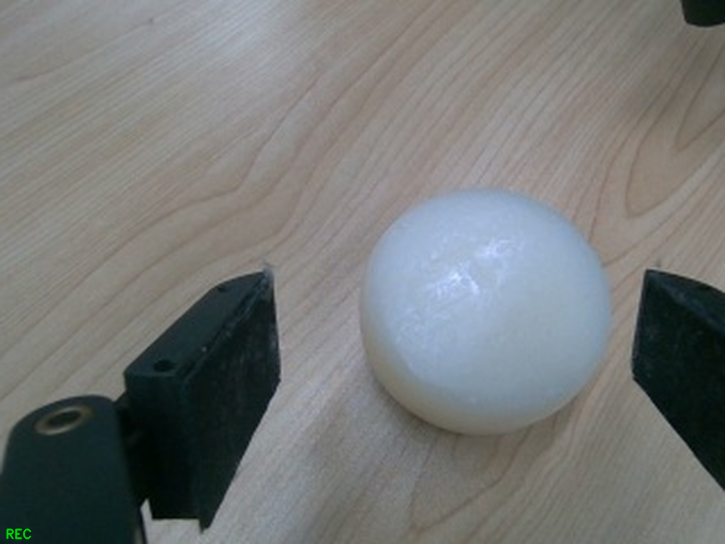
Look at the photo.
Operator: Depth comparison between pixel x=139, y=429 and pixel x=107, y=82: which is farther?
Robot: pixel x=107, y=82
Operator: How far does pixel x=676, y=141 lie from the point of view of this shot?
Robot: 0.178 m
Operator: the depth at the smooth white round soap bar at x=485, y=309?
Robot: 0.116 m
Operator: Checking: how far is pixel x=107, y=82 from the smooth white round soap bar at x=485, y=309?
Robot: 0.184 m
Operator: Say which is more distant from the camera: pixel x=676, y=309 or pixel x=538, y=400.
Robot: pixel x=538, y=400
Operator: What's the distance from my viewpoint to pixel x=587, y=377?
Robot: 0.115 m
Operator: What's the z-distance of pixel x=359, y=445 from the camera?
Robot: 0.141 m
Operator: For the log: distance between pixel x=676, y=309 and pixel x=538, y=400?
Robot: 0.041 m
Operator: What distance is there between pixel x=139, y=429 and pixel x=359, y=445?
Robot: 0.083 m
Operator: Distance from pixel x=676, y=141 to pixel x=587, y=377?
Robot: 0.118 m
